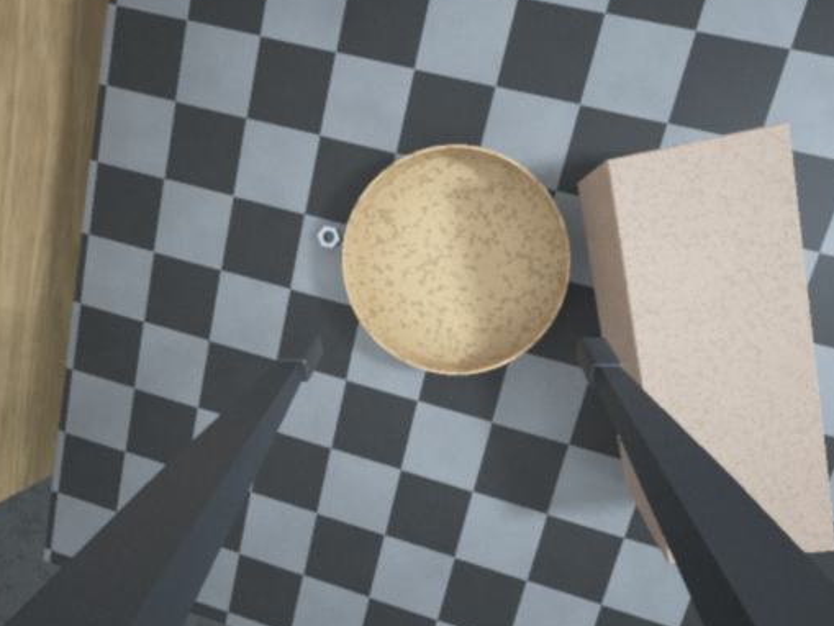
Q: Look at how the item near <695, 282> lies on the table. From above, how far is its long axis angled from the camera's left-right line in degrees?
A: 78
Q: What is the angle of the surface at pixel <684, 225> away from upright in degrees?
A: 90
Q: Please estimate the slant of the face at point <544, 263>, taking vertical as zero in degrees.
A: 90
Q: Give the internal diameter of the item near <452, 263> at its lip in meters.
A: 0.134
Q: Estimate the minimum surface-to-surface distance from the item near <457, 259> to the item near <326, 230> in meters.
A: 0.009
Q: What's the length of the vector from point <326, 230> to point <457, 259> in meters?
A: 0.088
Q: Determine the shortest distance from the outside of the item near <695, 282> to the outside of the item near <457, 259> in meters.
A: 0.014
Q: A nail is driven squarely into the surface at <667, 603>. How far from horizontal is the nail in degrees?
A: 90
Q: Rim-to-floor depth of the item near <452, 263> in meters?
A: 0.020
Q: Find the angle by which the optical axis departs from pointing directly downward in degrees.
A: 15
